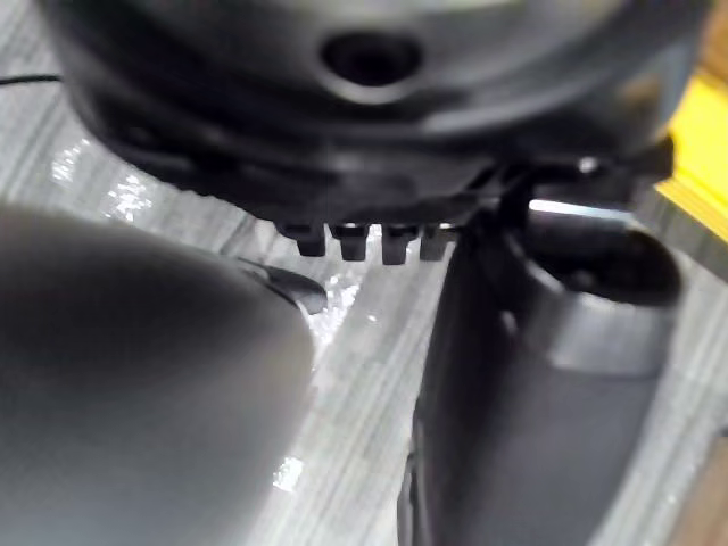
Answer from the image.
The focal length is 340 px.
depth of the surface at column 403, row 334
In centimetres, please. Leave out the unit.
63.0
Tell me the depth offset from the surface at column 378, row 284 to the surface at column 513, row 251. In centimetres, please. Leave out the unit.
-55.8
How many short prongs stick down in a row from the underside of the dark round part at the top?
There are four short prongs.
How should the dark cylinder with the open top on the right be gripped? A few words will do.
Gently, around its sides
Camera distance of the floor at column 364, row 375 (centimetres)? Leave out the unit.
62.9
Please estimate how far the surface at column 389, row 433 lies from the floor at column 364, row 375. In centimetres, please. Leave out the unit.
13.1
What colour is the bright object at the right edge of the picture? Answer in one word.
Yellow
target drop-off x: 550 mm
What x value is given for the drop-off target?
The drop-off target's x value is 550 mm.
